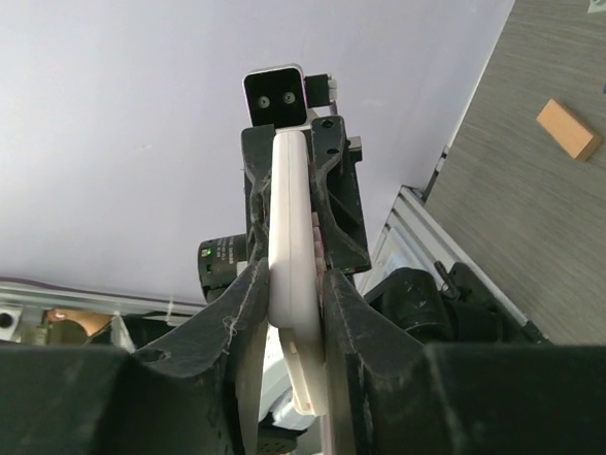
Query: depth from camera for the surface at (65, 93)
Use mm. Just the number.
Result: 580
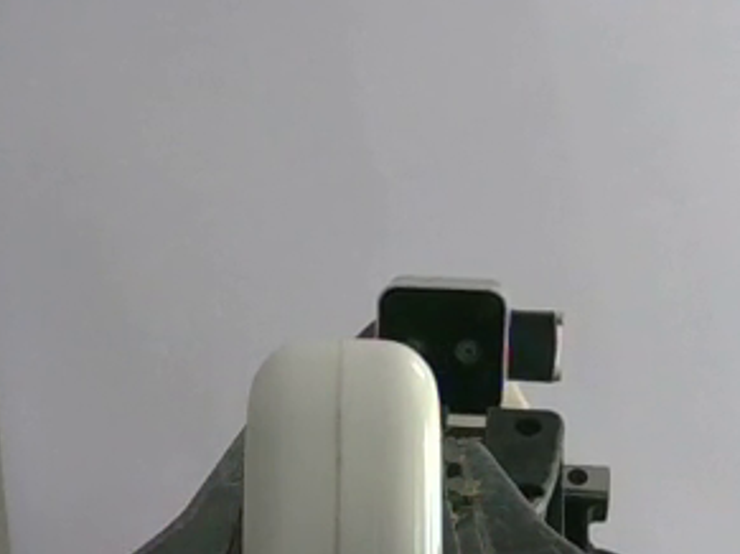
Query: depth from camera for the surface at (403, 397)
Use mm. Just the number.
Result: 94
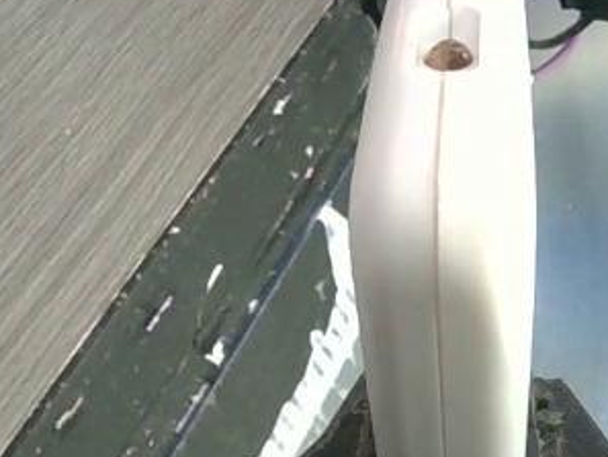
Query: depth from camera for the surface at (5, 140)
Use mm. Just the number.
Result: 347
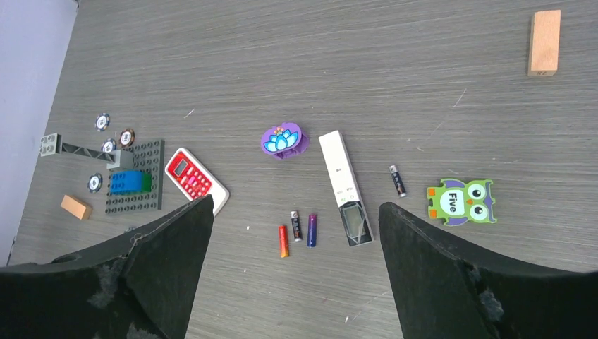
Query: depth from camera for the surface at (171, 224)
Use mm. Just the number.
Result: 104
